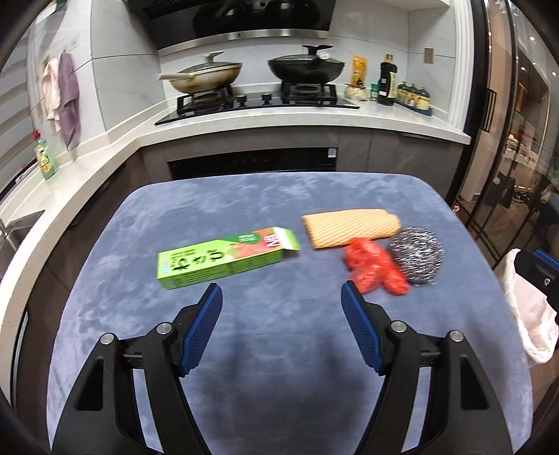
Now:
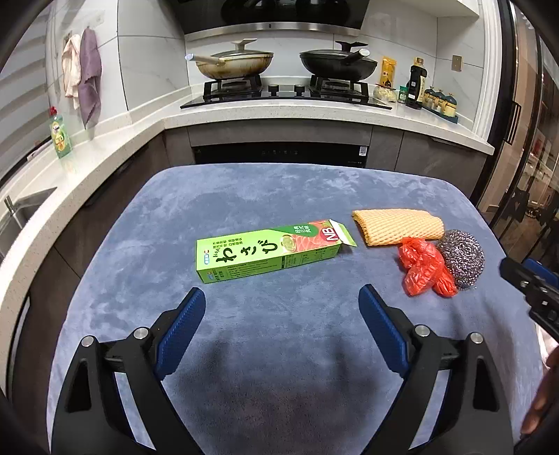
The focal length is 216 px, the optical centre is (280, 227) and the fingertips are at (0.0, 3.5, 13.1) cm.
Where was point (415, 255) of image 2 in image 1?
[359, 255]
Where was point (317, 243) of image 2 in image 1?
[259, 249]
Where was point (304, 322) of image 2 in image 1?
[249, 321]
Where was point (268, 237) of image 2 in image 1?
[217, 246]
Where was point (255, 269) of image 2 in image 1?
[207, 275]
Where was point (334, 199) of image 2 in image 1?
[287, 205]
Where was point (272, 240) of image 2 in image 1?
[220, 249]
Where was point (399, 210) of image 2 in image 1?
[352, 210]
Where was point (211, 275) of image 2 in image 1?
[171, 282]
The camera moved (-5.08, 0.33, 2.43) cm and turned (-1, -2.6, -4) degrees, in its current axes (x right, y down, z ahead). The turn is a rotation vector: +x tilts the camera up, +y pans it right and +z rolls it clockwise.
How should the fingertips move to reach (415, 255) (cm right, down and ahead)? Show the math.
Same point in image 1: (359, 255)
Lens distortion: too large to triangulate
Depth ≈ 20.0 cm
Right of the camera ≈ 14.7 cm
Down from the camera ≈ 3.1 cm
From the fingertips = (right, down, depth) − fingertips = (14.7, 3.1, 20.0) − (0.0, 3.5, 13.1) = (14.7, -0.4, 6.9) cm
Between the fingers? no
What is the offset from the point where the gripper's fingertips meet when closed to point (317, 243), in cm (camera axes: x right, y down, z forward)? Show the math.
Same point in image 1: (259, 249)
Lens distortion: small
Corrected for the turn = (259, 249) rotated by (1, 2.6, 4) degrees = (268, 244)
Shift in x = 268 − 317 = -49 px
Pixels from centre = 268 − 280 = -12 px
Depth = (focal length × move right − pixels from centre × move ahead) ÷ shift = (216 × (-5.08) − (-12) × 2.43) ÷ (-49) = (-1097.28 − (-29.16)) ÷ (-49) = -1068.12 ÷ (-49) = 21.8 cm
Right of the camera = (x − centre x) × depth ÷ focal length = (317 − 280) × 21.8 ÷ 216 = 3.7 cm
Down from the camera = (y − centre y) × depth ÷ focal length = (243 − 227) × 21.8 ÷ 216 = 1.6 cm
From the fingertips = (right, down, depth) − fingertips = (3.7, 1.6, 21.8) − (0.0, 3.5, 13.1) = (3.7, -1.9, 8.7) cm
Between the fingers? no
